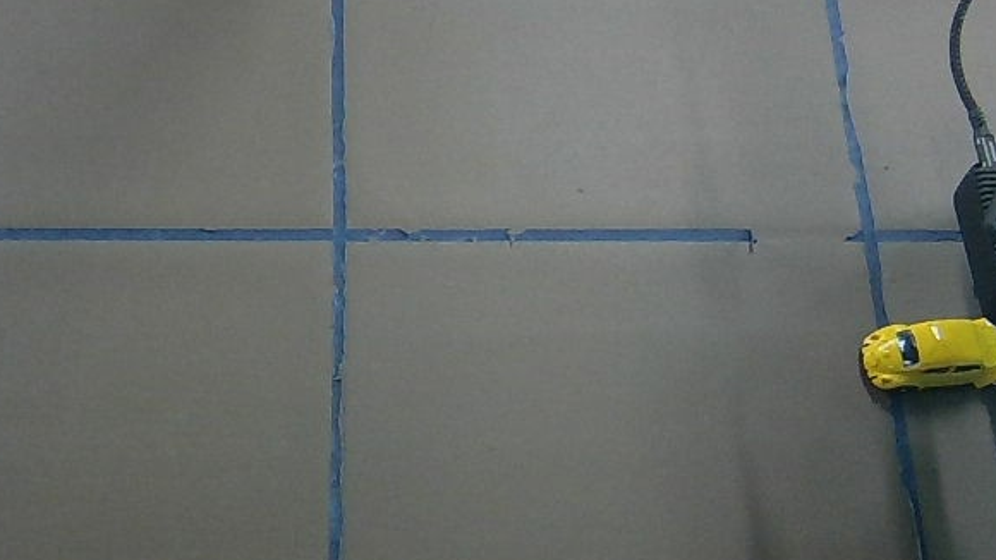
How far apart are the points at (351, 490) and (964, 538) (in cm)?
42.0
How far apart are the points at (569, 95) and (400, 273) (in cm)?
20.5
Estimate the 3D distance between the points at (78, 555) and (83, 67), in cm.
39.0
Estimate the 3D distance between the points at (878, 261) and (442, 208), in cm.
32.7
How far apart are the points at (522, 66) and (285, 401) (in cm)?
33.4
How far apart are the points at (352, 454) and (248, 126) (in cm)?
27.8
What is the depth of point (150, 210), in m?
0.90
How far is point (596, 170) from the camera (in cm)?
92.0
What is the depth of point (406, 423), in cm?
84.9
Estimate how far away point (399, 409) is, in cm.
85.2
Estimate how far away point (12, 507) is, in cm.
82.3
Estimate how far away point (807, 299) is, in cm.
88.7
